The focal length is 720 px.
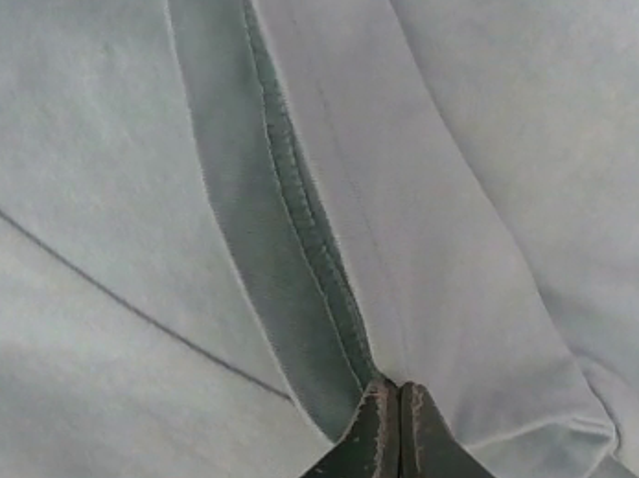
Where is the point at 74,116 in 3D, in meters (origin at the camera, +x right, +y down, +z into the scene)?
(-0.065, -0.032, 0.206)

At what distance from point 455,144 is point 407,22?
0.038 m

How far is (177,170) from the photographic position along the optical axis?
0.669 ft

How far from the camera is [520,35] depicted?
0.703 ft

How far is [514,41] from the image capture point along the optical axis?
0.214m

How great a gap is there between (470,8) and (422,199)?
0.198ft

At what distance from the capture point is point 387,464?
99mm

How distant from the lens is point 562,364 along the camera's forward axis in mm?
200

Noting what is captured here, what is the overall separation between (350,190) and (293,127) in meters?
0.022

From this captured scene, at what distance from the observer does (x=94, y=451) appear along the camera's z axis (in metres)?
0.199

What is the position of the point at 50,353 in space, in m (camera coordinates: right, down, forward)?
(-0.073, 0.032, 0.203)

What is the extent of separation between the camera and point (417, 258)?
19.7 centimetres

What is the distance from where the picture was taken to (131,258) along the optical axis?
0.204 m

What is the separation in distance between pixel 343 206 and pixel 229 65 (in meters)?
0.049

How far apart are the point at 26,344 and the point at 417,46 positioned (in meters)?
0.137

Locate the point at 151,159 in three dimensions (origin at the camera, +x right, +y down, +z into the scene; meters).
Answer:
(-0.045, -0.021, 0.205)

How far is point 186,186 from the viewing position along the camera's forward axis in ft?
0.667

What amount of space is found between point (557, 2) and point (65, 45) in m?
0.140
